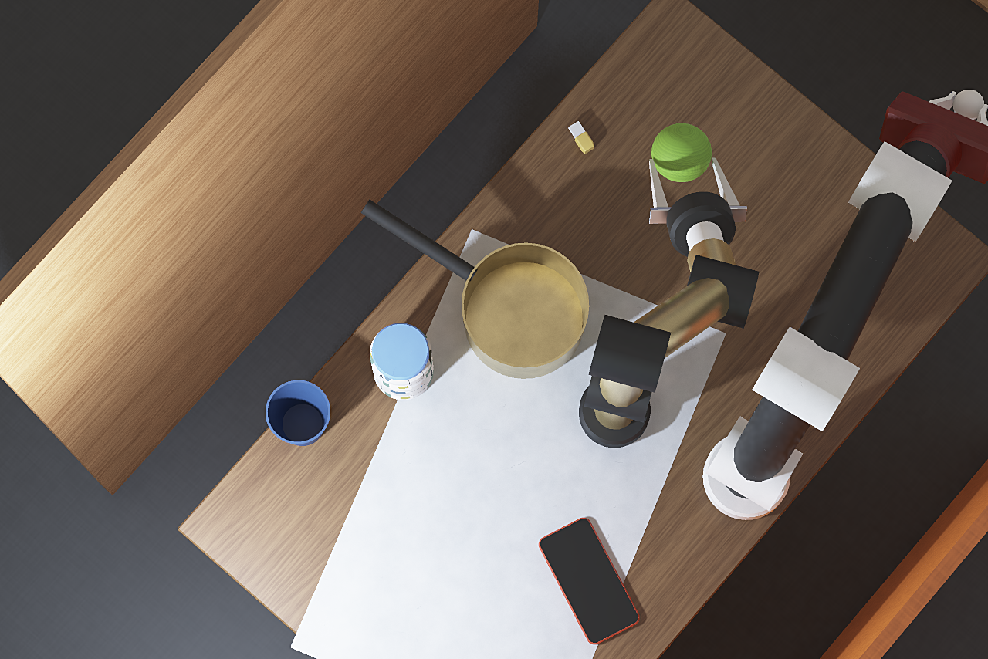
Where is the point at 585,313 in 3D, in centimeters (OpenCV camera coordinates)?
(12.2, -2.1, 372.1)

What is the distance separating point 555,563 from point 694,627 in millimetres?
750

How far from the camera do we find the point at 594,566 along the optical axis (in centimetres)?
371.7

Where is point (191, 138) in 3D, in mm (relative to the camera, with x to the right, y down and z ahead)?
(-368, -232, 3385)

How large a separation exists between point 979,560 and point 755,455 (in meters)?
1.06

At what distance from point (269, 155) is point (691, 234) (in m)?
0.64

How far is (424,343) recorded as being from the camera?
363.6 centimetres

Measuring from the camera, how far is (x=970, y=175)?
3486mm

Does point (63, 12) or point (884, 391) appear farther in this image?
point (63, 12)

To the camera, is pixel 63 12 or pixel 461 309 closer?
pixel 461 309

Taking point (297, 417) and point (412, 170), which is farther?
point (412, 170)

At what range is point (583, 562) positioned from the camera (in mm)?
3718

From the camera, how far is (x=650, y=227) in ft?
12.53

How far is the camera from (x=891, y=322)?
3794 millimetres

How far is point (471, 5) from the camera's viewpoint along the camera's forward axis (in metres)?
4.11

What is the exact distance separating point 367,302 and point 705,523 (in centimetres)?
96.7

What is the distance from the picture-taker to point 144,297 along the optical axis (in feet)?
12.26
